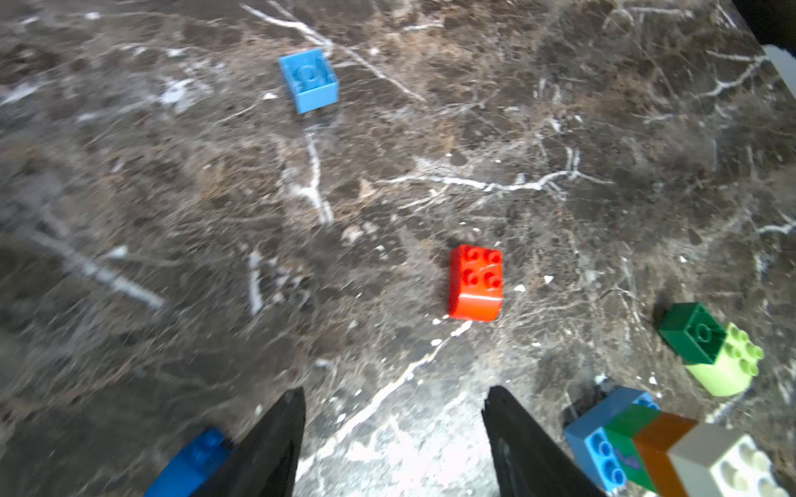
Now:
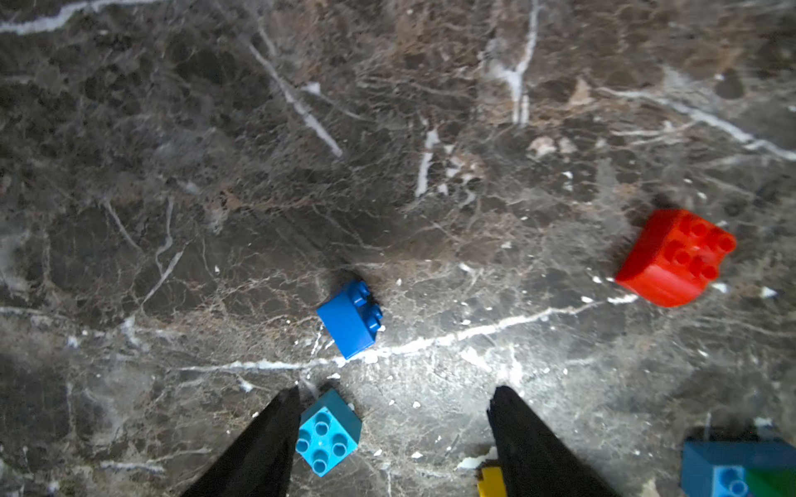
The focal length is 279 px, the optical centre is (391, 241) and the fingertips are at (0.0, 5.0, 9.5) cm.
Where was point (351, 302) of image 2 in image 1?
[189, 463]
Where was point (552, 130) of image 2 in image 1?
[355, 219]
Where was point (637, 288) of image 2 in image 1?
[466, 315]
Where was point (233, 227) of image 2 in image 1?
[23, 443]
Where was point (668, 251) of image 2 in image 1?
[465, 278]
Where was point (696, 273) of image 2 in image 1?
[489, 286]
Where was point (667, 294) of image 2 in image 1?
[484, 310]
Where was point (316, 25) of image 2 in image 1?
[113, 197]
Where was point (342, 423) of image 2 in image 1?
out of view
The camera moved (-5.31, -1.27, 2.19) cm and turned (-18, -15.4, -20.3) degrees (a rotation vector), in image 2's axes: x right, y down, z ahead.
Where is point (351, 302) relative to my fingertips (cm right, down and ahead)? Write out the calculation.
Same point in image 1: (189, 463)
Lens distortion: small
With the camera's turn undone = (189, 463) rotated by (18, 15.4, 20.3) degrees = (270, 279)
Parallax in x = 270 - 351 = -81 px
Pixels from centre = 270 - 391 = -121 px
Depth = (focal length · move right - pixels from centre · move ahead) / parallax = (279 · (-5.31) - (-121) · 2.19) / (-81) = (-1481.49 - (-264.99)) / (-81) = -1216.5 / (-81) = 15.0 cm
Right of the camera ≈ -2.2 cm
Down from the camera ≈ 3.1 cm
Offset = (right, down, depth) - fingertips = (-2.2, 3.1, 15.0) - (0.0, 5.0, 9.5) = (-2.2, -1.9, 5.5) cm
Would the fingertips close on that exact spot? no
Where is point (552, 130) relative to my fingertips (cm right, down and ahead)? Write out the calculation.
Same point in image 1: (355, 219)
Lens distortion: small
With the camera's turn undone = (355, 219) rotated by (18, 15.4, 20.3) degrees = (457, 128)
Parallax in x = 457 - 552 = -95 px
Pixels from centre = 457 - 391 = 66 px
Depth = (focal length · move right - pixels from centre · move ahead) / parallax = (279 · (-5.31) - 66 · 2.19) / (-95) = (-1481.49 - 144.54) / (-95) = -1626.03 / (-95) = 17.1 cm
Right of the camera ≈ 9.9 cm
Down from the camera ≈ -6.3 cm
Offset = (right, down, depth) - fingertips = (9.9, -6.3, 17.1) - (0.0, 5.0, 9.5) = (9.9, -11.3, 7.6) cm
Would the fingertips close on that exact spot? no
